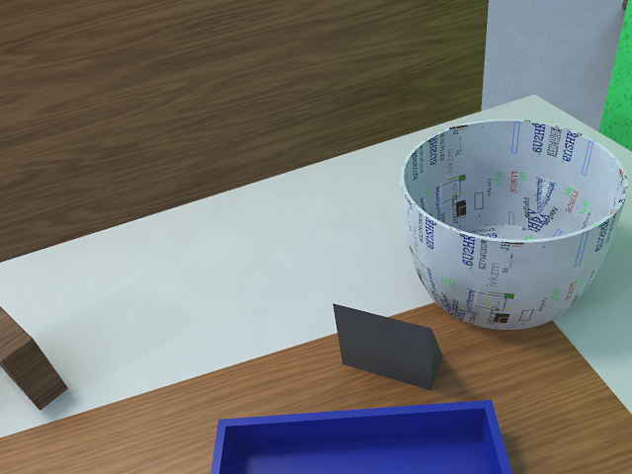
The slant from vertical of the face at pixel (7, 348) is 89 deg.
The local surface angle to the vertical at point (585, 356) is 84 deg.
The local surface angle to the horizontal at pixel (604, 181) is 89 deg.
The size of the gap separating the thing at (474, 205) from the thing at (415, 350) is 3.3 centimeters.
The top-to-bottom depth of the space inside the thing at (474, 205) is 9.0 centimeters.
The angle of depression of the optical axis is 40 deg.
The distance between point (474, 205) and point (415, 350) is 17.5 centimeters.
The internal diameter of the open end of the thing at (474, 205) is 13.8 centimeters.
